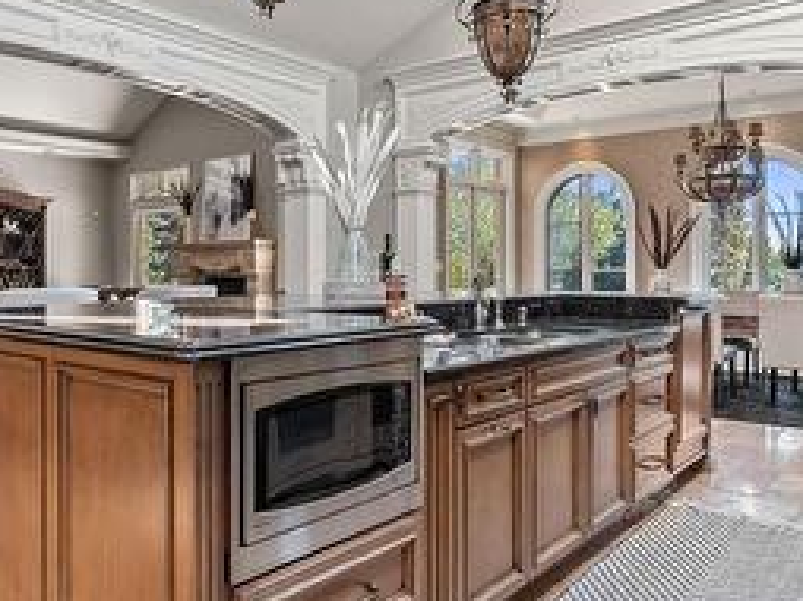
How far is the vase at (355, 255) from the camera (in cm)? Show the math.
Opposite edges: (357, 227), (357, 283)
True span: about 20.5 cm
Span in the image = 283 - 227 = 56 px
Focal length: about 740 px
Depth = focal length * true span / span in the image = 740 * 20.5 / 56 = 270.9 cm
